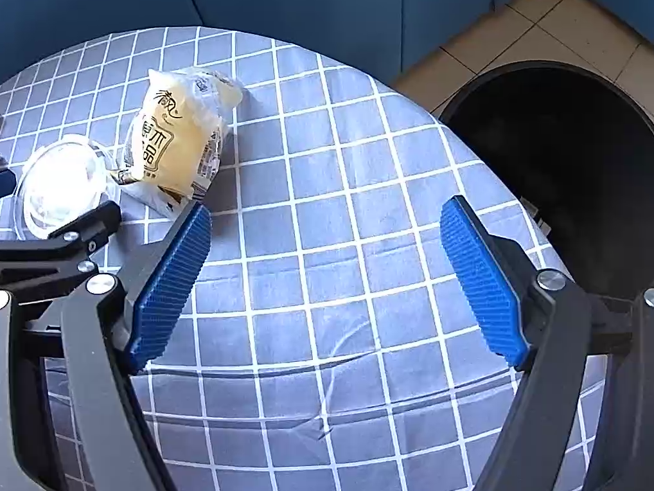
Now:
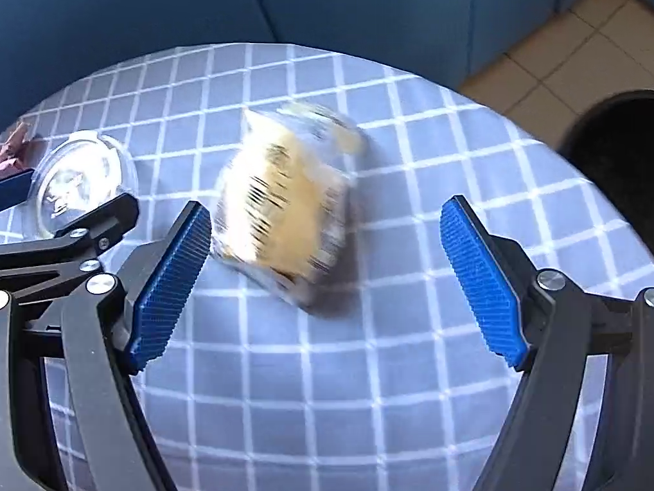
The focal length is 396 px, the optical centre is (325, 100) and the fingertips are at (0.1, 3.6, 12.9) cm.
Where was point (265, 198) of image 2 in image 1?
[153, 129]
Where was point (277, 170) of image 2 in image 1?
[165, 110]
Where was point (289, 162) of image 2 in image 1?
[175, 106]
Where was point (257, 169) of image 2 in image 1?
[149, 109]
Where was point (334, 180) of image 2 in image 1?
[217, 125]
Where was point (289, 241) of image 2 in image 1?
[173, 167]
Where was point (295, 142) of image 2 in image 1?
[181, 91]
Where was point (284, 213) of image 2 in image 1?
[169, 143]
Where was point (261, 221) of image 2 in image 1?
[148, 145]
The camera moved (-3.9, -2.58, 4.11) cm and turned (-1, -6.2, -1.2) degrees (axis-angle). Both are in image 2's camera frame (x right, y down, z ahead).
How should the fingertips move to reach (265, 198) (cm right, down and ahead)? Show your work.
Same point in image 1: (153, 129)
Lens distortion: small
With the camera's turn undone = (153, 129) rotated by (1, 6.2, 1.2) degrees = (202, 118)
Shift in y = 118 - 198 = -80 px
Pixels from centre = 118 - 100 = 18 px
Depth = (focal length * move down - pixels from centre * move ahead) / shift = (396 * (-2.58) - 18 * 4.11) / (-80) = (-1021.68 - 73.98) / (-80) = -1095.66 / (-80) = 13.7 cm
Right of the camera = (x - centre x) * depth / focal length = (265 - 325) * 13.7 / 396 = -2.1 cm
Down from the camera = (y - centre y) * depth / focal length = (198 - 100) * 13.7 / 396 = 3.4 cm
From the fingertips = (right, down, depth) - fingertips = (-2.1, 3.4, 13.7) - (0.1, 3.6, 12.9) = (-2.2, -0.2, 0.8) cm
Between the fingers? maybe
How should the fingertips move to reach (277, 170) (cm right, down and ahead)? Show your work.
Same point in image 1: (165, 110)
Lens distortion: small
With the camera's turn undone = (165, 110) rotated by (1, 6.2, 1.2) degrees = (213, 100)
Shift in y = 100 - 170 = -70 px
Pixels from centre = 100 - 100 = 0 px
Depth = (focal length * move down - pixels from centre * move ahead) / shift = (396 * (-2.58) - 0 * 4.11) / (-70) = (-1021.68 - 0) / (-70) = -1021.68 / (-70) = 14.6 cm
Right of the camera = (x - centre x) * depth / focal length = (277 - 325) * 14.6 / 396 = -1.8 cm
Down from the camera = (y - centre y) * depth / focal length = (170 - 100) * 14.6 / 396 = 2.6 cm
From the fingertips = (right, down, depth) - fingertips = (-1.8, 2.6, 14.6) - (0.1, 3.6, 12.9) = (-1.9, -1.0, 1.7) cm
Between the fingers? no
